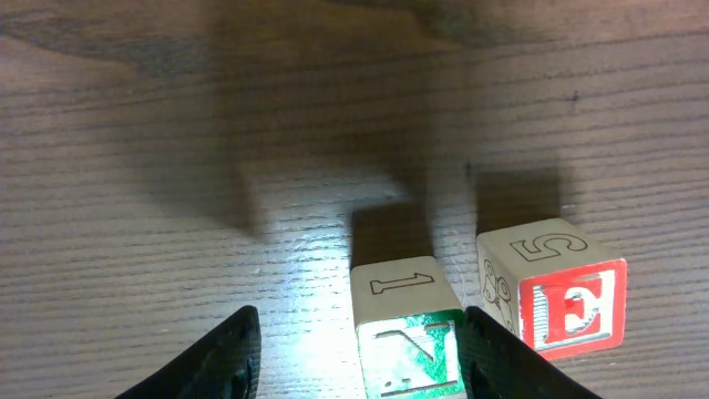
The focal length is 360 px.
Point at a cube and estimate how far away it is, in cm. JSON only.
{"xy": [552, 275], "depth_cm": 9.5}
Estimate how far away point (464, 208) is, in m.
0.119
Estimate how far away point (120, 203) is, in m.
0.110
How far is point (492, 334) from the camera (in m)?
0.077
